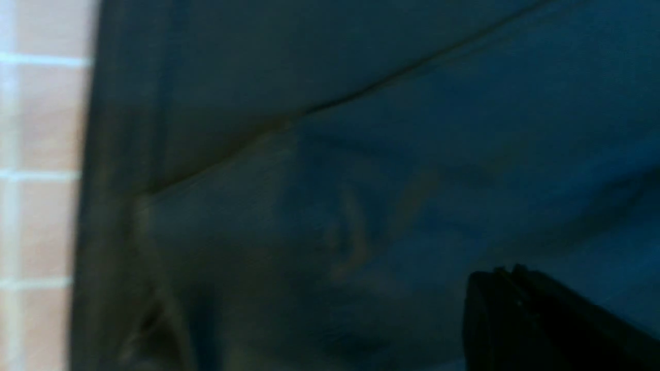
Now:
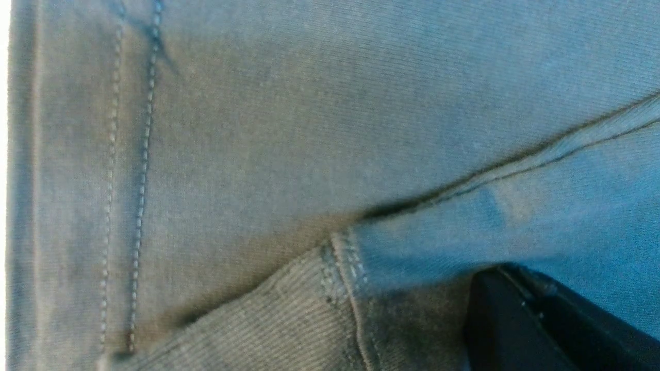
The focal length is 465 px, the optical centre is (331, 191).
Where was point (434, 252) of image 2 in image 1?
[345, 134]
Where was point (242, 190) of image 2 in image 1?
[231, 98]
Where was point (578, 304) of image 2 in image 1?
on the gripper
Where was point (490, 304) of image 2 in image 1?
on the gripper
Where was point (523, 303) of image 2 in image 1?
on the gripper
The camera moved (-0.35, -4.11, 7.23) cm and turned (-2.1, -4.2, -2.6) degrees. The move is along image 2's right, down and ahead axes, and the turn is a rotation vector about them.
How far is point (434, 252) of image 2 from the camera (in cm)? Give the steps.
Same point in image 1: (345, 134)
Lens distortion: small
Without the rotation = (345, 134) rotated by (2.1, 4.2, 2.6) degrees = (382, 118)
Disparity in y = 118 - 252 = -134 px
Pixels from centre = 118 - 191 = -73 px
Depth = (focal length * move down - pixels from centre * move ahead) / disparity = (465 * (-4.11) - (-73) * 7.23) / (-134) = (-1911.15 - (-527.79)) / (-134) = -1383.36 / (-134) = 10.3 cm
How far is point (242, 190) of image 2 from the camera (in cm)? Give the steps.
Same point in image 1: (231, 98)
Lens distortion: small
Without the rotation = (231, 98) rotated by (2.1, 4.2, 2.6) degrees = (270, 78)
Disparity in y = 78 - 190 = -112 px
Pixels from centre = 78 - 191 = -113 px
Depth = (focal length * move down - pixels from centre * move ahead) / disparity = (465 * (-4.11) - (-113) * 7.23) / (-112) = (-1911.15 - (-816.99)) / (-112) = -1094.16 / (-112) = 9.8 cm
